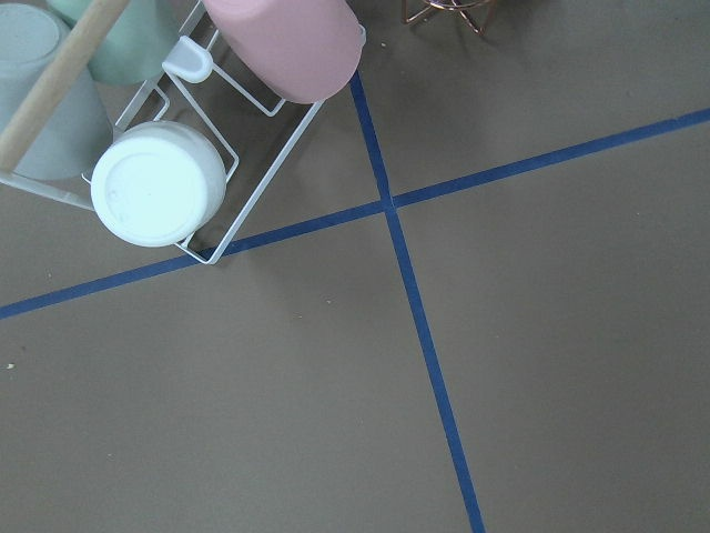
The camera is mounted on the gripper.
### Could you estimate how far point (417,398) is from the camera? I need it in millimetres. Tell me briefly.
Point (417,398) sits 410 mm from the camera.

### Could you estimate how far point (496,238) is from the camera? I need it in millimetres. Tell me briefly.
Point (496,238) sits 409 mm from the camera.

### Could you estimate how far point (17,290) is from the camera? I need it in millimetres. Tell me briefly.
Point (17,290) sits 434 mm from the camera.

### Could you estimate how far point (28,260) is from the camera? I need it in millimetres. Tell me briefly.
Point (28,260) sits 434 mm from the camera.

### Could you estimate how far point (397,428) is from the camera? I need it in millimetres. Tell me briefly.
Point (397,428) sits 411 mm from the camera.

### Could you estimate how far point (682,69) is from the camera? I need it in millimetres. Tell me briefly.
Point (682,69) sits 403 mm from the camera.

